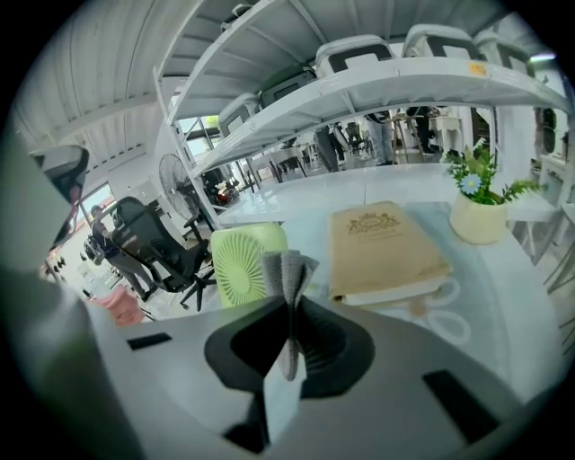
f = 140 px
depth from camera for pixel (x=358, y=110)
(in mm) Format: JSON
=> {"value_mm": 613}
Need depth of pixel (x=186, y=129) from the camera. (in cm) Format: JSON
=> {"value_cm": 300.7}
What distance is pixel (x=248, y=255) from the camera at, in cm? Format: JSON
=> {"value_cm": 14.9}
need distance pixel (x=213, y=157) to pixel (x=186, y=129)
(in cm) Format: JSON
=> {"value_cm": 462.7}
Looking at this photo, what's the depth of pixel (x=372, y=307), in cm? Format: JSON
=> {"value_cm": 15.1}
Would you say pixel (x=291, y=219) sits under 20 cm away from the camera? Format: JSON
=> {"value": false}
